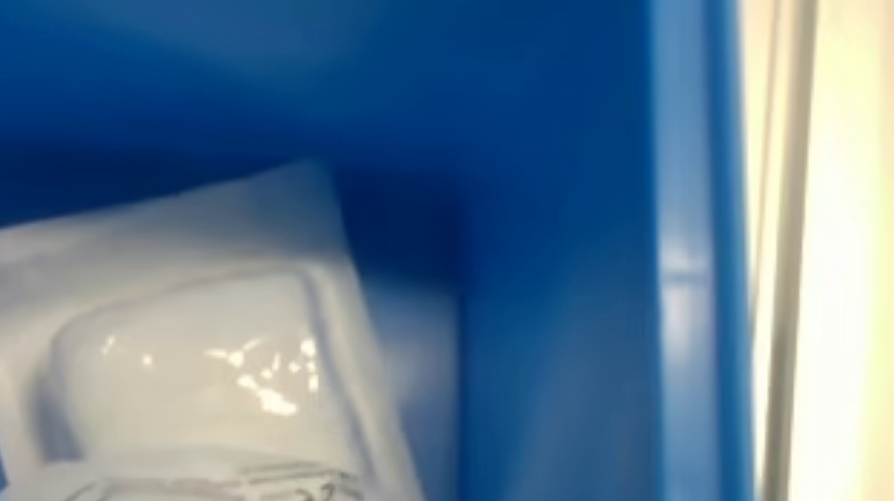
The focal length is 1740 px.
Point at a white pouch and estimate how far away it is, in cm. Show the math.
Pixel: (187, 324)
Edge pixels: (5, 465), (380, 350)
Apparent span = sqrt((380 - 5)**2 + (465 - 350)**2) = 392 px
True span ~ 7.1 cm
Depth = focal length * true span / apparent span = 1740 * 7.1 / 392 = 31.5 cm
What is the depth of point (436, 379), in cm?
33.8
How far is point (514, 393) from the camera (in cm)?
30.2
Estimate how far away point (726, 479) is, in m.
0.22
